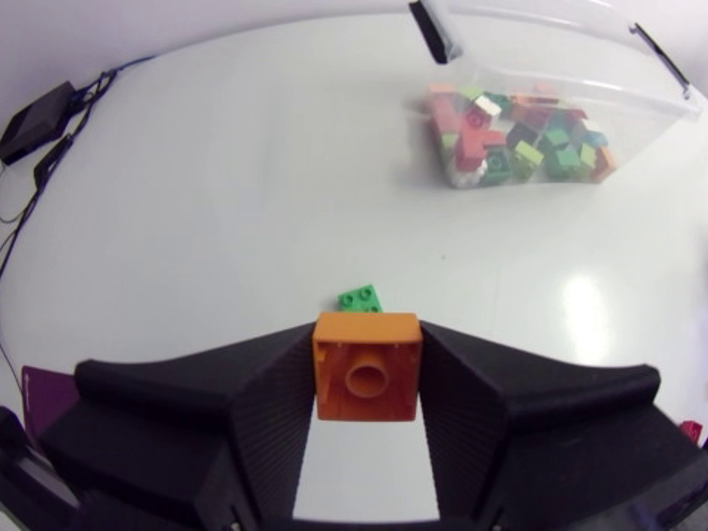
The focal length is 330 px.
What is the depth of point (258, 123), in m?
0.386
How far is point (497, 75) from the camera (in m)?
0.175
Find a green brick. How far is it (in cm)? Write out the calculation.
Location: (359, 300)
Opposite edges: (338, 298), (376, 298)
Apparent size = 376 - 338 = 38 px
Real size ≈ 3.2 cm
Depth = focal length · real size / apparent size = 330 · 3.2 / 38 = 27.8 cm
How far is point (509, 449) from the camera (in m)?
0.040
